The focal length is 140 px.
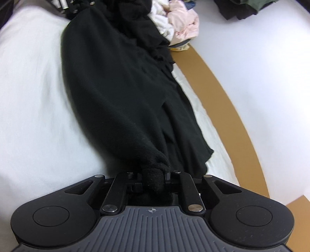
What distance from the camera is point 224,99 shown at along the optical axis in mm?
817

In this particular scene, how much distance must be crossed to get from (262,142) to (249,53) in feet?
2.084

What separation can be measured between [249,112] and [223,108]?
19.9cm

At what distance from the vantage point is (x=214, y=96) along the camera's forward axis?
0.836 meters

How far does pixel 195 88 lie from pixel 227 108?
0.245 meters

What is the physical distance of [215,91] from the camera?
0.828 m

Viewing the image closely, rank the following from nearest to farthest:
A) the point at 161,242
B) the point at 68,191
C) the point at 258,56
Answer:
the point at 161,242
the point at 68,191
the point at 258,56

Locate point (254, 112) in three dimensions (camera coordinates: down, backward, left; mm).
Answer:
(-137, -776, -678)

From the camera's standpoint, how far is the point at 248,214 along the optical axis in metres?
0.044

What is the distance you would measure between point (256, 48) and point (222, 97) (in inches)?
19.15

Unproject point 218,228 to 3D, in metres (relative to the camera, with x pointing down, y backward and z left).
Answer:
(0.038, -0.042, -0.025)

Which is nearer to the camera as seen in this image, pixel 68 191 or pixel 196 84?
pixel 68 191

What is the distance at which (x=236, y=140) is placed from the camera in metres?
0.837

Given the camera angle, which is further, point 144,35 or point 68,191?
point 144,35

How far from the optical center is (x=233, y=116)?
2.677 ft

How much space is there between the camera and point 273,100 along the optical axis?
2.284ft

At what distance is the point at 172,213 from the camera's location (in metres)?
0.053
